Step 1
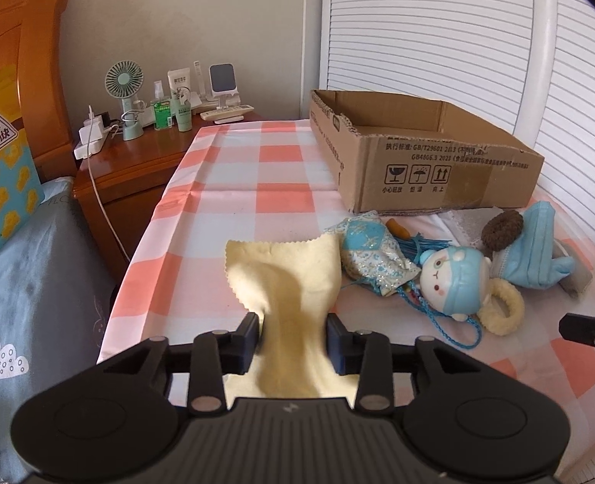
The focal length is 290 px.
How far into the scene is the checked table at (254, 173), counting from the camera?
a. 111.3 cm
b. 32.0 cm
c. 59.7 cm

b. 32.0 cm

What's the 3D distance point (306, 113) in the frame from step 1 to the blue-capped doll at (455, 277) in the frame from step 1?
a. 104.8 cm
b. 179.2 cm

a. 104.8 cm

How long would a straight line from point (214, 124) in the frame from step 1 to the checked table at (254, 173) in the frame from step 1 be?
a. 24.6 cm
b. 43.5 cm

b. 43.5 cm

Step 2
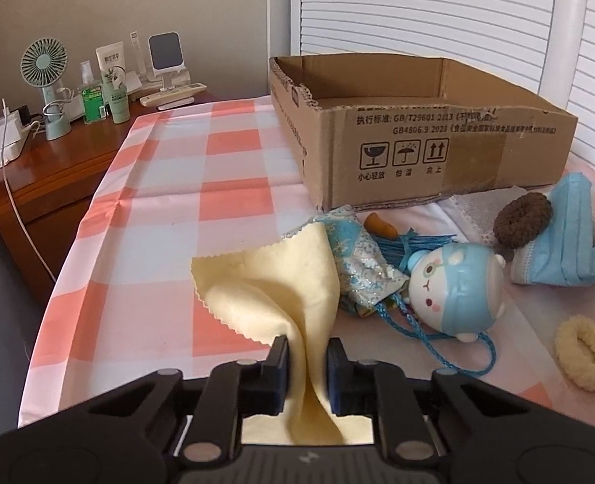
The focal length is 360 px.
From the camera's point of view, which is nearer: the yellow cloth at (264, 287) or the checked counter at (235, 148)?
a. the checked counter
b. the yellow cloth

b. the yellow cloth

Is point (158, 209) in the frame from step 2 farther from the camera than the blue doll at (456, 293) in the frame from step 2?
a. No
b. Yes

b. Yes

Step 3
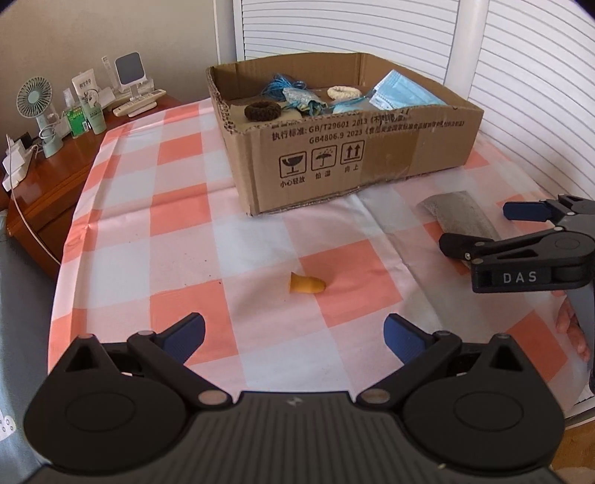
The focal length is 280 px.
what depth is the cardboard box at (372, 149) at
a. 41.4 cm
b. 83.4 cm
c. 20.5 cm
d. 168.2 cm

c. 20.5 cm

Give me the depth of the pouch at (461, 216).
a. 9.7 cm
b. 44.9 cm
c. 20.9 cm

c. 20.9 cm

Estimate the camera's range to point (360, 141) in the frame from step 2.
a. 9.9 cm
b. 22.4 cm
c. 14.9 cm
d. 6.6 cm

b. 22.4 cm

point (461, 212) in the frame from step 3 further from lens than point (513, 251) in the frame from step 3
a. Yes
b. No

a. Yes

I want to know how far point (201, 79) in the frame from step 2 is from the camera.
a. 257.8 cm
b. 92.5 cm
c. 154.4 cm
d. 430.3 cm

b. 92.5 cm

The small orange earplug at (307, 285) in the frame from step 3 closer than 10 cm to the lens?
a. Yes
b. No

b. No

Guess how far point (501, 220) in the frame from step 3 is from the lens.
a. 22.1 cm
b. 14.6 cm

a. 22.1 cm

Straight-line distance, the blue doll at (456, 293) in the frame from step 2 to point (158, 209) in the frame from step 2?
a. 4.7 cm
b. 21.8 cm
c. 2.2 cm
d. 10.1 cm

b. 21.8 cm

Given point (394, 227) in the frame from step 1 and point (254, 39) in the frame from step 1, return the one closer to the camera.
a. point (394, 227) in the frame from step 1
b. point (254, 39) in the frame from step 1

a. point (394, 227) in the frame from step 1

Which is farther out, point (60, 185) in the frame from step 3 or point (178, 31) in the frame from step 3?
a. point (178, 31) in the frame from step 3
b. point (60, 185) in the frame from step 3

a. point (178, 31) in the frame from step 3

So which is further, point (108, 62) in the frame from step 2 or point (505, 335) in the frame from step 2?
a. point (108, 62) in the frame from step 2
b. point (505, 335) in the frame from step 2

a. point (108, 62) in the frame from step 2

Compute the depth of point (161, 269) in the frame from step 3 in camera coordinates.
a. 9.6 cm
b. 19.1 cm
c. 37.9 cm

b. 19.1 cm

